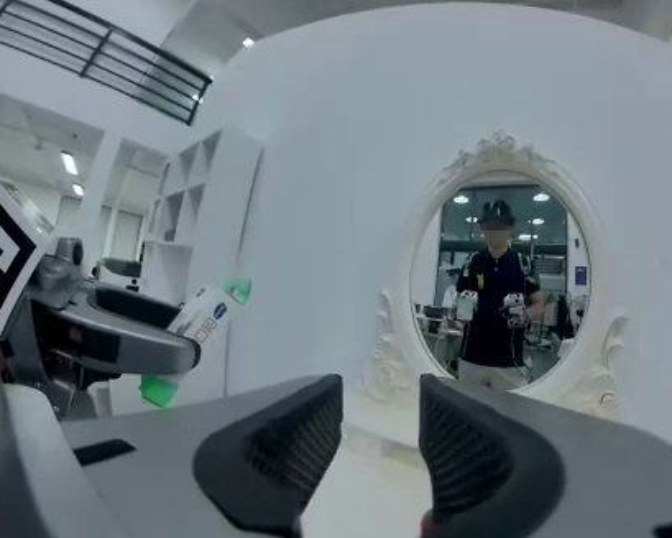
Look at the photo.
Next: the surface at 595,380 or the surface at 222,46, which is closer to the camera? Tell me briefly.
=> Looks like the surface at 595,380.
Which is closer: the surface at 587,323, the surface at 385,162? Tell me briefly.
=> The closer one is the surface at 587,323.
Is the surface at 161,217 farther from the camera than the surface at 390,324?
=> yes
For this image, determine the depth of the surface at 487,33. (in inches) Tell me briefly.
=> About 23.4 inches.
Find the real distance, not the image one, between the surface at 595,380 and the surface at 161,217. (in inches) Tell me briefly.
=> It's about 93.7 inches.
